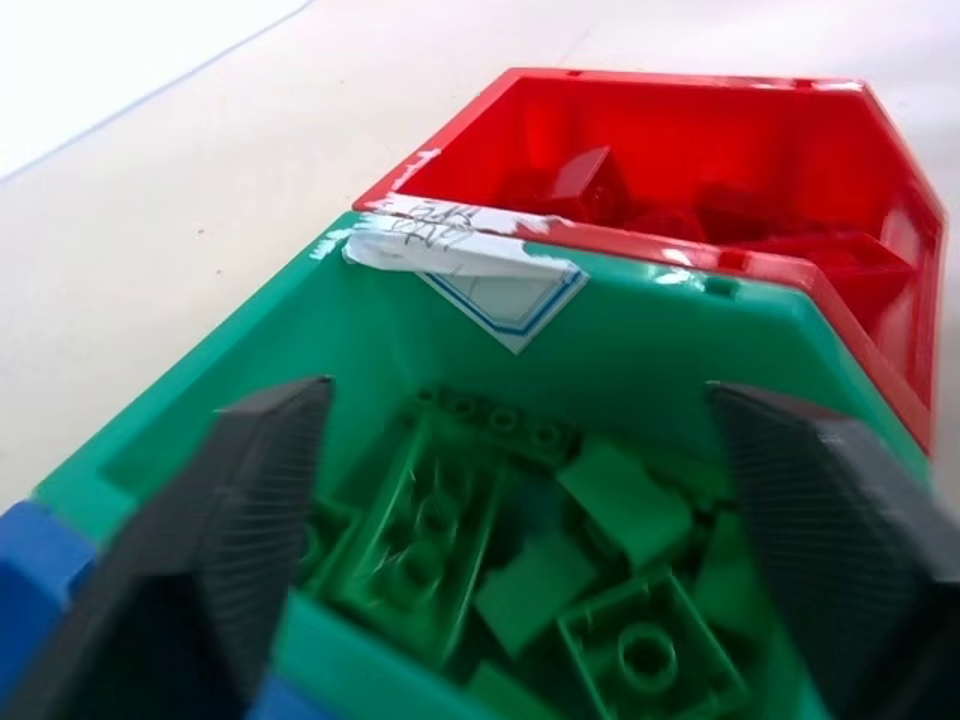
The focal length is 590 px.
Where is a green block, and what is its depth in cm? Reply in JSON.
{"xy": [648, 659], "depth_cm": 14.0}
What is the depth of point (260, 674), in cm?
6.8
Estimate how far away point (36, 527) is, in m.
0.12
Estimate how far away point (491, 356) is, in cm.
19.2
